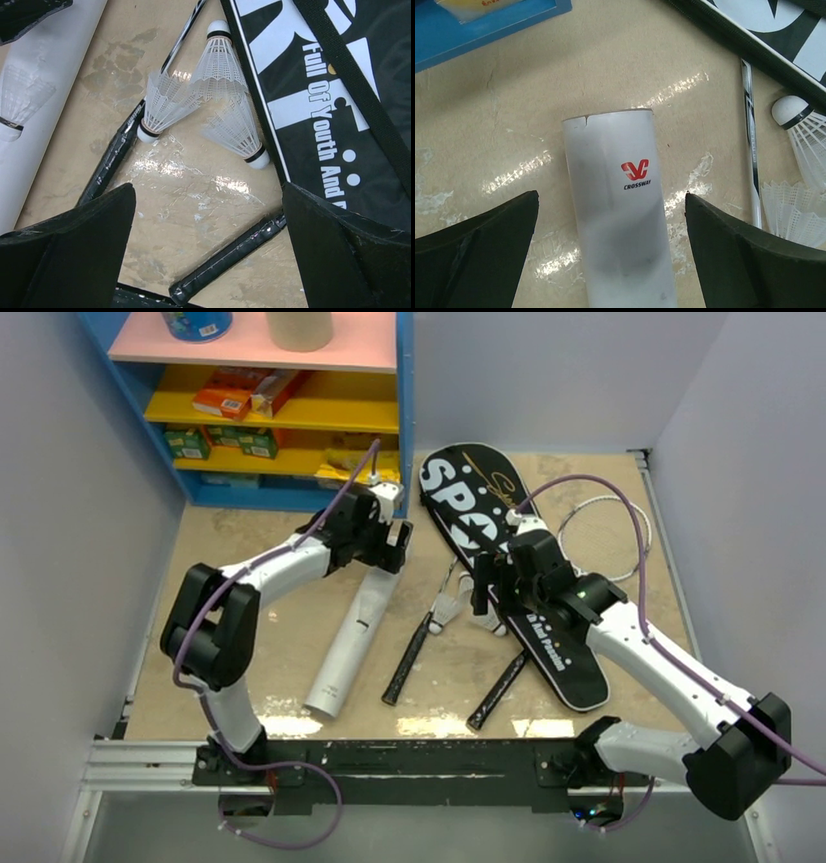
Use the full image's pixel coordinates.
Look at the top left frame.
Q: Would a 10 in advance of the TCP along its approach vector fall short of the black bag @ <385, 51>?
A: No
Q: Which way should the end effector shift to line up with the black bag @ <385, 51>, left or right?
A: right
